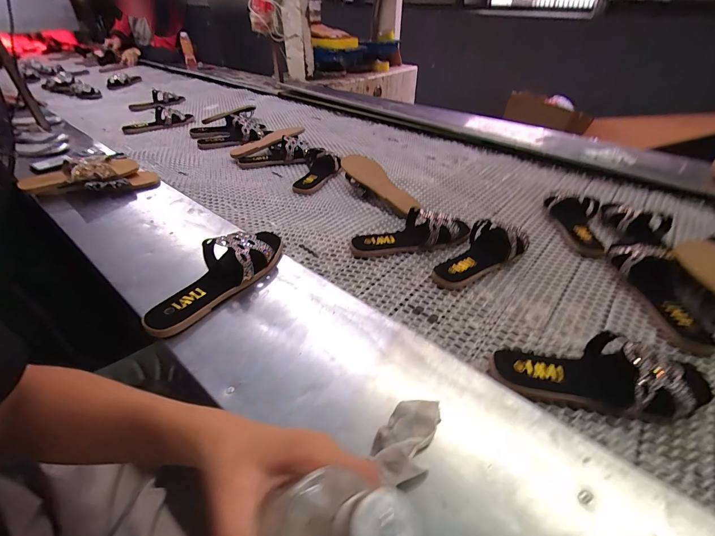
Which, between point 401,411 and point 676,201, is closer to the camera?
point 401,411

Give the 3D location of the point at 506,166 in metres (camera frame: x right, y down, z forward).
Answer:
(0.442, -0.300, 0.968)

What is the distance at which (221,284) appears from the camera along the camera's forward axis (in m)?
0.511

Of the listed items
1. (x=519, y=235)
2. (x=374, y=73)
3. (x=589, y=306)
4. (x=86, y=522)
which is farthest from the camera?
(x=374, y=73)

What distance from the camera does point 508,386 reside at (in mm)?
394

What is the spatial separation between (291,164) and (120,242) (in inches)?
20.22

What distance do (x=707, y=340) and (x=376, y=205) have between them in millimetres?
618

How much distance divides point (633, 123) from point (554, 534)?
220.1 centimetres

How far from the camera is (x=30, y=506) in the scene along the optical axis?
0.334 metres

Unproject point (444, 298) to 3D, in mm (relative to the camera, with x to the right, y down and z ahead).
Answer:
(145, 52, 544)

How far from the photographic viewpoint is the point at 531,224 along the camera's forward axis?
73.8cm

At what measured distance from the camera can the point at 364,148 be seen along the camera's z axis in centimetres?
110.0

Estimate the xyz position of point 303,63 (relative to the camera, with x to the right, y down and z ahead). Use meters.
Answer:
(-0.315, -1.186, 1.889)

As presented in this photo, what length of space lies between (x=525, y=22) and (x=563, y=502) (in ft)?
7.940

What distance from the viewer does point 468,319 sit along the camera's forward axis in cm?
50.9

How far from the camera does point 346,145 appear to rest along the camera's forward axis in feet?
3.751

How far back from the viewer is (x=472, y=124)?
1.274 m

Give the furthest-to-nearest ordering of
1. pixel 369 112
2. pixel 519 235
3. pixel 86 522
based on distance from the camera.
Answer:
pixel 369 112 > pixel 519 235 > pixel 86 522

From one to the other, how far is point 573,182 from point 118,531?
1.140m

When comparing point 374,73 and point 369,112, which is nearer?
point 369,112

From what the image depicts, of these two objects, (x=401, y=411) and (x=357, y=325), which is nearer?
(x=401, y=411)

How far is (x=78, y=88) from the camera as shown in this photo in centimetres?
179.1

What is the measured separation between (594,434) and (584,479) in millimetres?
70
